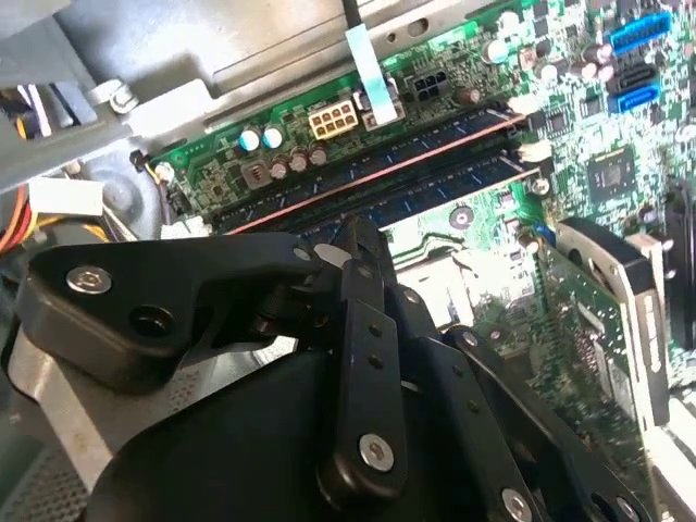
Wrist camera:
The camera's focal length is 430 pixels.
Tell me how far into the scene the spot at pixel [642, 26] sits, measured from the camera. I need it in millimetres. ~170mm
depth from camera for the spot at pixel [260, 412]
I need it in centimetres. ~6.8cm
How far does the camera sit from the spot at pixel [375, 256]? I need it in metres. ~0.135m
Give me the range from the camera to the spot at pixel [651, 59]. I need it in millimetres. ~179mm
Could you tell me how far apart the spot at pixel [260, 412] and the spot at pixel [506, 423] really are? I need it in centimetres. ~6.1cm
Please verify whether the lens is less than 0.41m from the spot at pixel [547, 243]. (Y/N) Y
